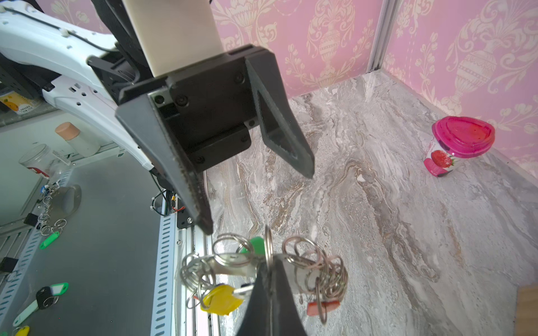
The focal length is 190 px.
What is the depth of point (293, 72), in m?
0.712
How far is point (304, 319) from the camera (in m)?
0.332
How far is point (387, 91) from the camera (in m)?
0.648
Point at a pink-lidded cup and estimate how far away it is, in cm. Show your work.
Position in the image: (464, 135)
Edge pixels: (443, 118), (466, 159)
Size in the image = sqrt((466 - 443)^2 + (159 - 118)^2) = 47 px
Real size ≈ 9.0 cm
Depth = focal length * real size / size in the image = 190 * 9.0 / 47 = 36.4 cm
